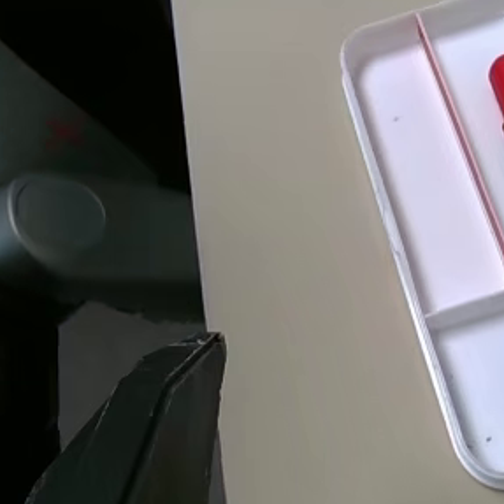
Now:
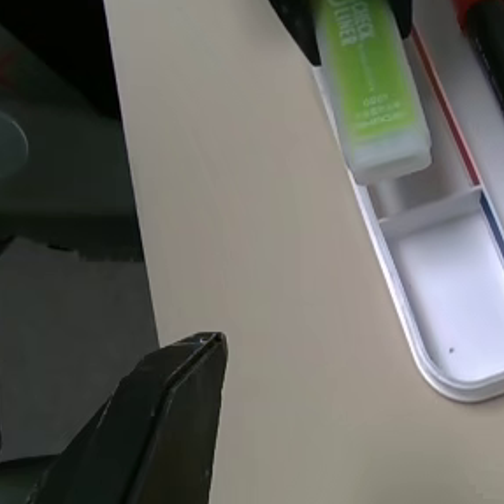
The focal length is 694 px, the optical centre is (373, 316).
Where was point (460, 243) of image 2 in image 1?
[500, 338]
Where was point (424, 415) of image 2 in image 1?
[460, 500]
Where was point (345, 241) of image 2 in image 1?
[392, 331]
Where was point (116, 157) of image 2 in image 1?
[183, 229]
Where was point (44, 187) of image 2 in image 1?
[117, 256]
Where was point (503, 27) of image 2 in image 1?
out of view
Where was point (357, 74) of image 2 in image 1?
moved
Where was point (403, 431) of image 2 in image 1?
out of view
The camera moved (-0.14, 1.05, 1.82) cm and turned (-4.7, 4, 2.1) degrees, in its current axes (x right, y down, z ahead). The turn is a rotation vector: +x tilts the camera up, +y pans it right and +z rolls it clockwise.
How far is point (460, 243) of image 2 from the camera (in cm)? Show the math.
In image 1: (500, 338)
Lens distortion: small
Corrected for the turn = (500, 338) rotated by (4.7, -4, -2.1) degrees = (450, 277)
Disparity in y = 277 - 243 = 34 px
Pixels from centre = 277 - 316 = -39 px
Depth = (focal length * move down - pixels from centre * move ahead) / disparity = (694 * 1.05 - (-39) * 1.82) / 34 = (728.7 - (-70.98)) / 34 = 799.68 / 34 = 23.5 cm
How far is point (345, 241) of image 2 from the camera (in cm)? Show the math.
In image 1: (392, 331)
Lens distortion: small
Corrected for the turn = (392, 331) rotated by (4.7, -4, -2.1) degrees = (343, 274)
Disparity in y = 274 - 241 = 33 px
Pixels from centre = 274 - 316 = -42 px
Depth = (focal length * move down - pixels from centre * move ahead) / disparity = (694 * 1.05 - (-42) * 1.82) / 33 = (728.7 - (-76.44)) / 33 = 805.14 / 33 = 24.4 cm
